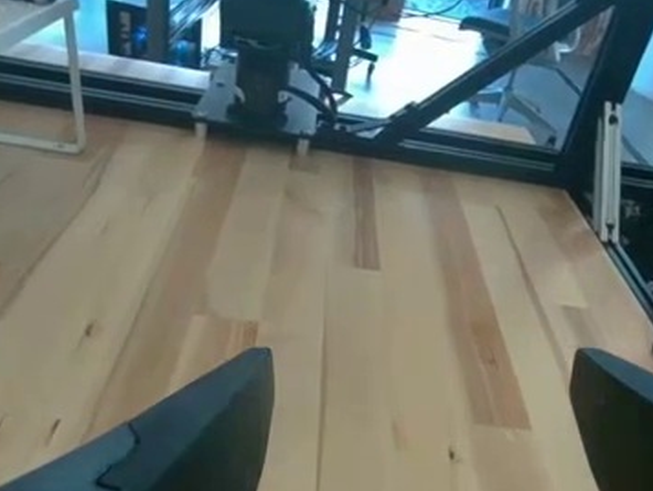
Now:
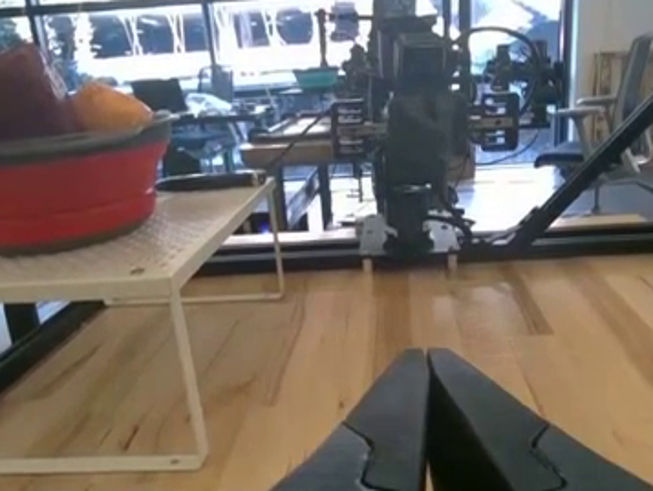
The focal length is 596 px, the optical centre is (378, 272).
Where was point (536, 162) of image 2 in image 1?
[462, 23]
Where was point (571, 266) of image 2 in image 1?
[433, 180]
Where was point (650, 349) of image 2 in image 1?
[475, 312]
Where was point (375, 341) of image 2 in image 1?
[169, 242]
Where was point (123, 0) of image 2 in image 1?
out of view
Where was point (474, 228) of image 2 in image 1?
[344, 107]
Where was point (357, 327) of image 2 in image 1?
[156, 215]
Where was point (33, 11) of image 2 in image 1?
out of view
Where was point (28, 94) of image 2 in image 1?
out of view
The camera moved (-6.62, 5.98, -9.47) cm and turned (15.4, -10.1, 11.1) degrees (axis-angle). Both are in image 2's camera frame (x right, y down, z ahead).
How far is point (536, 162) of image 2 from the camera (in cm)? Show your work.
Same point in image 1: (462, 23)
Lens distortion: small
Without the rotation = (462, 23) rotated by (-15.4, 10.1, -11.1) degrees = (529, 170)
Shift in y = 170 - 162 = 8 px, too small to triangulate
Estimated depth ~ 351.0 cm
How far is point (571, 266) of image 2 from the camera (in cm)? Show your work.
Same point in image 1: (433, 180)
Lens distortion: small
Without the rotation = (433, 180) rotated by (-15.4, 10.1, -11.1) degrees = (537, 321)
Shift in y = 321 - 266 = 55 px
Pixels from centre = 321 - 272 = 49 px
Depth = (focal length * move down - pixels from centre * move ahead) / shift = (596 * 5.98 - 49 * (-9.47)) / 55 = (3564.08 - (-464.03)) / 55 = 4028.11 / 55 = 73.2 cm
